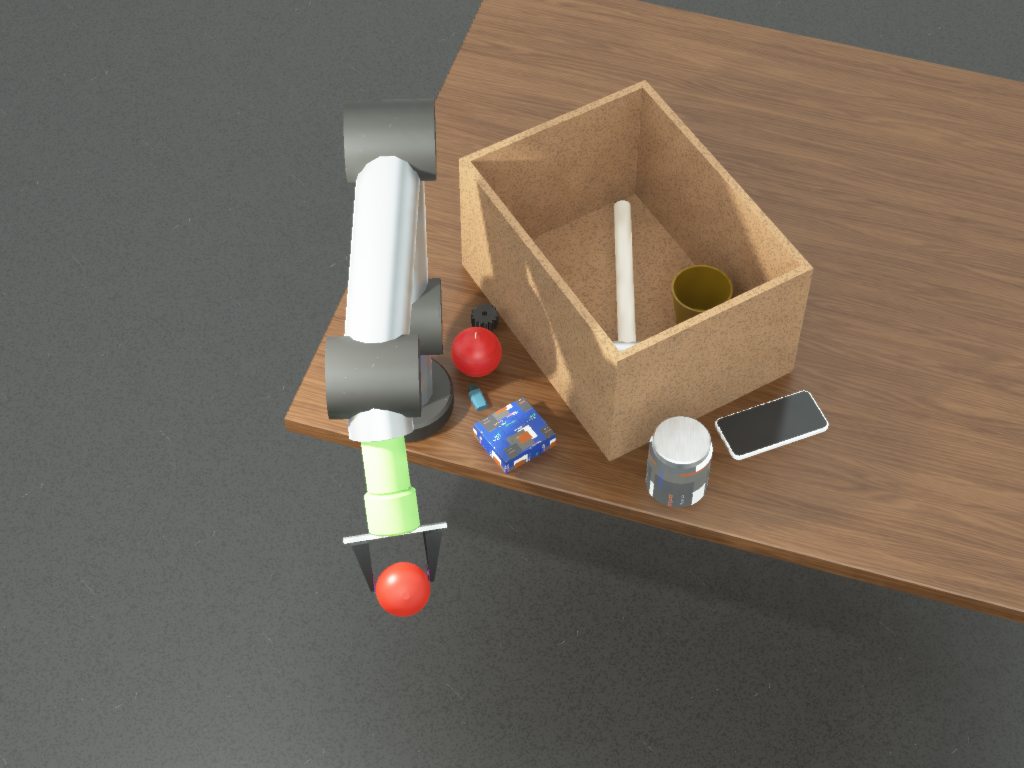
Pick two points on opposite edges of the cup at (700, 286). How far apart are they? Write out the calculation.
Real span ≈ 8.1 cm
Endpoints: (673, 299), (726, 275)
Apparent span = √((726 − 673)² + (299 − 275)²) = 58 px
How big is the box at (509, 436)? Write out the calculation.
Real span ≈ 8.8 cm
Endpoints: (487, 450), (542, 418)
Apparent span = √((542 − 487)² + (450 − 418)²) = 64 px
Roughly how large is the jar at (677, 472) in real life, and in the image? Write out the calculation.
Real span ≈ 12.2 cm
Endpoints: (674, 506), (684, 416)
Apparent span = √((684 − 674)² + (506 − 416)²) = 91 px
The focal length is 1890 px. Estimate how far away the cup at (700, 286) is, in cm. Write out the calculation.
Depth = focal length × real span ÷ apparent span = 1890 × 8.1 ÷ 58 = 263.9 cm
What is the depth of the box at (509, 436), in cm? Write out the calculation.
Depth = focal length × real span ÷ apparent span = 1890 × 8.8 ÷ 64 = 259.9 cm
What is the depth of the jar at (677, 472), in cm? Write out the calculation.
Depth = focal length × real span ÷ apparent span = 1890 × 12.2 ÷ 91 = 253.4 cm
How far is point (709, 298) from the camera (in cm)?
265.8
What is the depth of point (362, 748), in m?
2.976
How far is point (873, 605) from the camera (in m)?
3.131
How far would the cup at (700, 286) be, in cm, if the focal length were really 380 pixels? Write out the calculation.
Depth = focal length × real span ÷ apparent span = 380 × 8.1 ÷ 58 = 53.1 cm
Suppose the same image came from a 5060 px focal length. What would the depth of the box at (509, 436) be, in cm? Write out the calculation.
Depth = focal length × real span ÷ apparent span = 5060 × 8.8 ÷ 64 = 695.8 cm
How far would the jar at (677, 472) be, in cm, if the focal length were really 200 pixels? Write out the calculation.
Depth = focal length × real span ÷ apparent span = 200 × 12.2 ÷ 91 = 26.8 cm
